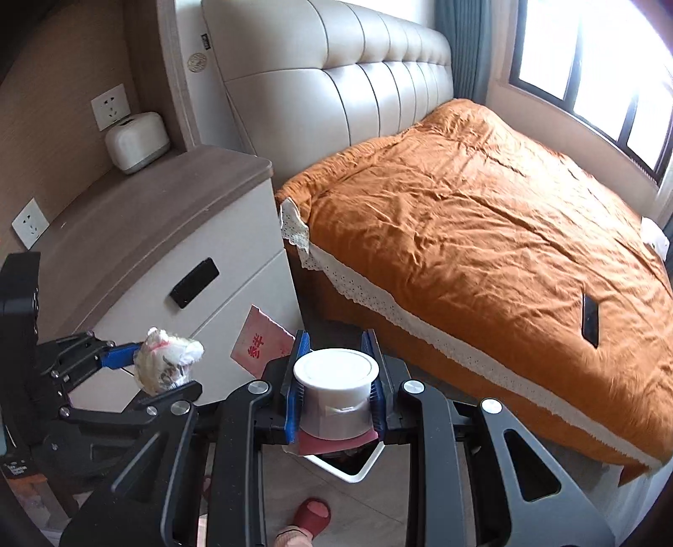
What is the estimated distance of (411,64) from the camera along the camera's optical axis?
0.869 meters

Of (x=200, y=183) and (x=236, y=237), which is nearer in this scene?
(x=200, y=183)

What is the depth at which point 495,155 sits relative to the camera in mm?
930

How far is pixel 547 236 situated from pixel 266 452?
1.183 metres

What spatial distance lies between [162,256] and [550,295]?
78.2 centimetres

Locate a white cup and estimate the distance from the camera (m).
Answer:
(336, 386), 0.074 m

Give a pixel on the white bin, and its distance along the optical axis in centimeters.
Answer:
[358, 468], 51.4 centimeters

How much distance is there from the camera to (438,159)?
33.24 inches

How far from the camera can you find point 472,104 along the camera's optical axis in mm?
1214

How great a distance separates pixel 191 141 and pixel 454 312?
2.070 feet

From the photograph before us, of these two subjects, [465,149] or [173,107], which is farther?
[465,149]

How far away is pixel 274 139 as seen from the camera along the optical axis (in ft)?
1.842

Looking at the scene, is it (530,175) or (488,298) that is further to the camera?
(530,175)

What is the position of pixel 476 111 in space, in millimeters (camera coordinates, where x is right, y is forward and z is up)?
(833, 1125, 972)

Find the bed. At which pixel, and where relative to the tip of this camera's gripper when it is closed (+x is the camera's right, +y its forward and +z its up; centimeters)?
(483, 252), offset (37.4, 44.6, 9.8)

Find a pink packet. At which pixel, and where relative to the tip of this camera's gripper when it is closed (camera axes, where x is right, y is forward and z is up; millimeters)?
(263,346), offset (-52, 43, -13)

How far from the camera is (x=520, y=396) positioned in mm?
514

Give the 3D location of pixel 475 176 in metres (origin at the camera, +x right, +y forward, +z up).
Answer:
(0.510, 0.789, 0.361)

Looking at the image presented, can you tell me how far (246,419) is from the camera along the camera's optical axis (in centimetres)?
6.0

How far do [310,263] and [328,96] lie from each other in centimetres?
47.3

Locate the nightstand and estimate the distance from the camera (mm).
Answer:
(168, 235), 226 mm

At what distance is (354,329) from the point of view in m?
1.021
